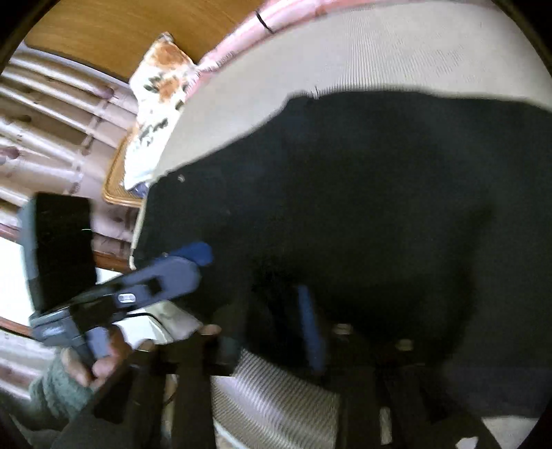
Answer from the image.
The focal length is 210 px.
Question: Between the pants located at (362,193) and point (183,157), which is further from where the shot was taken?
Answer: Point (183,157)

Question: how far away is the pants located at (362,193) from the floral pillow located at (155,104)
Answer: 93 centimetres

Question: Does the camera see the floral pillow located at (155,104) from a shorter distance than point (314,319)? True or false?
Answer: False

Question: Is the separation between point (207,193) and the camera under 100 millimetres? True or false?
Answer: False

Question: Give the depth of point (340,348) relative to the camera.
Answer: 7 centimetres

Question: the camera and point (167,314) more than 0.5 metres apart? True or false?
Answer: False

